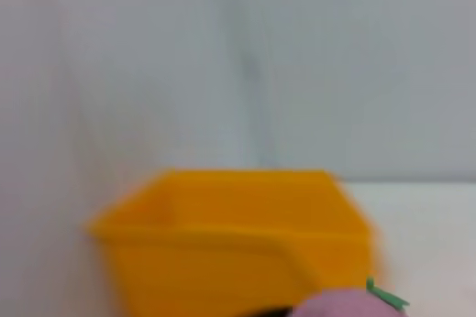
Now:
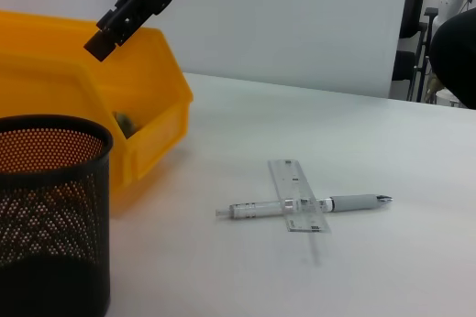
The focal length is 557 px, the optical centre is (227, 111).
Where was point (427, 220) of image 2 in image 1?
out of view
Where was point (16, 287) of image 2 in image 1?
out of view
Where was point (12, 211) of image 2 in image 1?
out of view
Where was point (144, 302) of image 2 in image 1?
out of view
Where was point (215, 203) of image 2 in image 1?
out of view
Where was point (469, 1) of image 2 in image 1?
out of view
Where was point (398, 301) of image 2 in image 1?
out of view
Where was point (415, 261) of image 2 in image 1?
out of view
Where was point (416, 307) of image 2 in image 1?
out of view
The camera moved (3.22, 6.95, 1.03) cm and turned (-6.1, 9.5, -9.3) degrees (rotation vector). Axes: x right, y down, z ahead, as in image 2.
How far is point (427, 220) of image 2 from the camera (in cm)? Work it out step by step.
In image 1: out of view, so can't triangulate
Estimated depth ≈ 45.2 cm
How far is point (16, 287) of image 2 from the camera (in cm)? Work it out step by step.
In image 1: out of view, so can't triangulate
Estimated depth ≈ 28.0 cm
